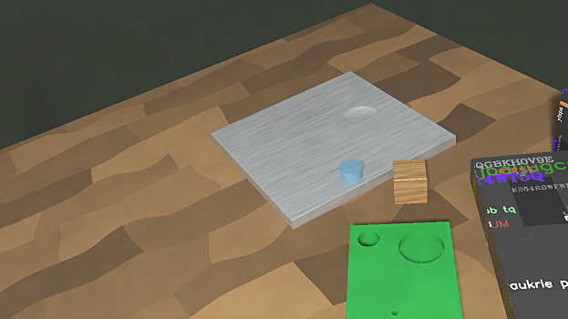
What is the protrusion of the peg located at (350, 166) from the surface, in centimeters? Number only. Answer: 1.1
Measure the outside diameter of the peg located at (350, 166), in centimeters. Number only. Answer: 2.3
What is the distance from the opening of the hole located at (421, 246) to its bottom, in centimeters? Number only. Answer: 0.8
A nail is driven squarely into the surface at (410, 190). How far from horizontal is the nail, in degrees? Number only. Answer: 0
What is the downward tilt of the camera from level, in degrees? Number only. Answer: 36
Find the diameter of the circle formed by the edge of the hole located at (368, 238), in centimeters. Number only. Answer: 1.8
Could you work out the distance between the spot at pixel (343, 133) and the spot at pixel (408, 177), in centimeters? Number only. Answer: 12.4
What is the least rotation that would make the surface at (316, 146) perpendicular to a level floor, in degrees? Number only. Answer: 90
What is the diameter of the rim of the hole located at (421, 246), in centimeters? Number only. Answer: 3.7
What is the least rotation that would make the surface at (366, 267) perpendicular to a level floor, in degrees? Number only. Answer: 90
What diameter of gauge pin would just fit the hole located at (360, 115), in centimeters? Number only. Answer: 3.8
